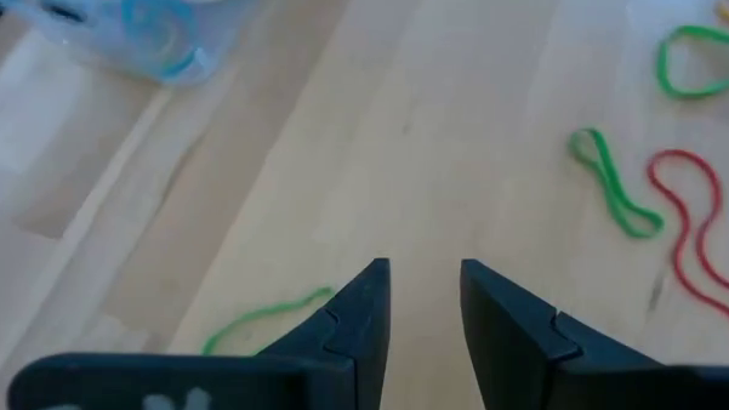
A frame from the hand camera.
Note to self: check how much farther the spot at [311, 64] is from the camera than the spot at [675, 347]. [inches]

2.8 in

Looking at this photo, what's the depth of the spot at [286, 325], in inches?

8.4 in

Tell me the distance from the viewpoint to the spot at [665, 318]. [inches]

8.0 in

